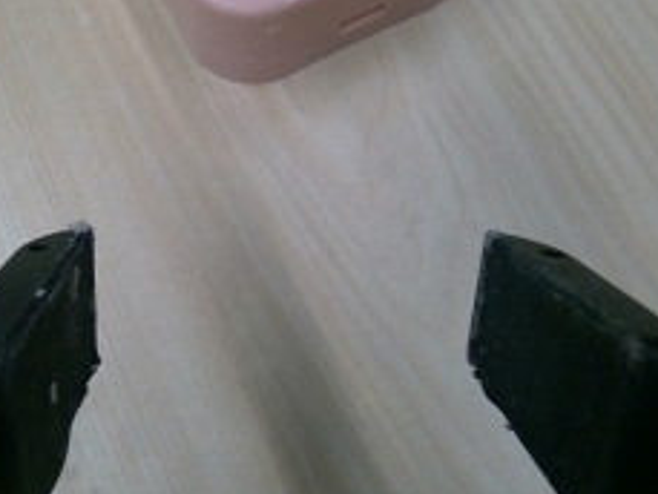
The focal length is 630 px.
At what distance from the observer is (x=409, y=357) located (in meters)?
0.167

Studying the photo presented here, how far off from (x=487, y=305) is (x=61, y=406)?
2.52 inches

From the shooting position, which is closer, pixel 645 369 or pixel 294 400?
pixel 645 369

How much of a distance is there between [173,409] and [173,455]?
0.037 ft

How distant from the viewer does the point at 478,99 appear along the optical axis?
18.4 centimetres

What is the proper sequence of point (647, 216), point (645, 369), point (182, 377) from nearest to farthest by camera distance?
point (645, 369)
point (182, 377)
point (647, 216)

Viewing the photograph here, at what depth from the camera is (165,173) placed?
0.554ft

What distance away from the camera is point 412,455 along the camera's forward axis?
0.163m

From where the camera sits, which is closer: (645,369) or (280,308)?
(645,369)

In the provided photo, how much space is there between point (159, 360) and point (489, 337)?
92 mm

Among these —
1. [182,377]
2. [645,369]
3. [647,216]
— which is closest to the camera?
[645,369]

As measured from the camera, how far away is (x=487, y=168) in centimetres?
18.0

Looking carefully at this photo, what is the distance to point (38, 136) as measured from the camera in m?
0.167

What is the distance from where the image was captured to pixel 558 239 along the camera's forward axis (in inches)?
7.04

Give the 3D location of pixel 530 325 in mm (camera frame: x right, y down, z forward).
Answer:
(27, 11, 91)

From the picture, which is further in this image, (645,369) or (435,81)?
(435,81)

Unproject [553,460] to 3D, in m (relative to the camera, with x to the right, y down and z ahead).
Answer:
(0.028, 0.027, 0.086)

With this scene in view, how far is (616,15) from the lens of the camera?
19.4 centimetres

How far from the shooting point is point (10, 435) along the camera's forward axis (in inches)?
2.50

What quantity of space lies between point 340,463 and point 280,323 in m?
0.038

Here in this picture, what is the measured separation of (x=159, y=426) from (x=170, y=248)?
0.152 feet

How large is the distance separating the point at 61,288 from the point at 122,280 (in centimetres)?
8.6

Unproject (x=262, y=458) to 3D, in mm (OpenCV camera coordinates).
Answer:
(-17, 53, 158)
